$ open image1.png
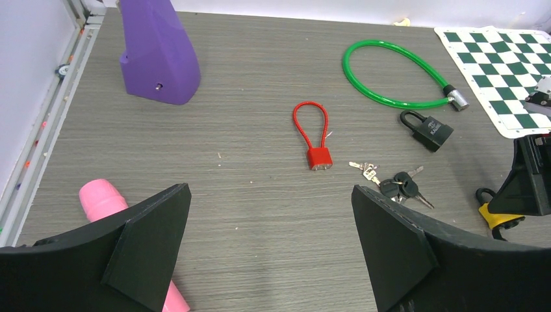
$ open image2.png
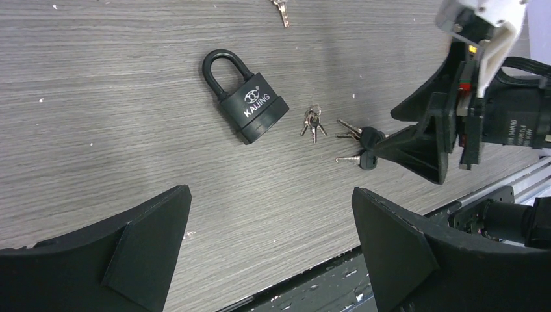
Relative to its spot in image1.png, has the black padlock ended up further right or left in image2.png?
left
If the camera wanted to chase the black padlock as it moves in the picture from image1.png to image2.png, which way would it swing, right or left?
left
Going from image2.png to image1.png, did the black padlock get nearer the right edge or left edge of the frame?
right edge
